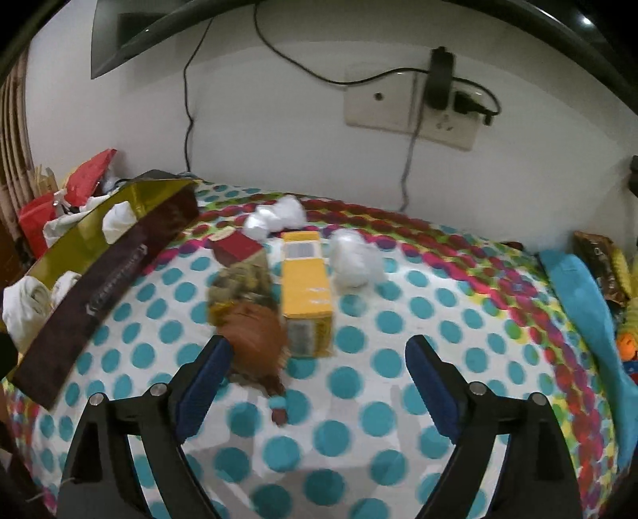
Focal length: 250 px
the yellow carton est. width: 0.030 metres
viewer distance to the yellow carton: 0.146 metres
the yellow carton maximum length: 0.096 metres
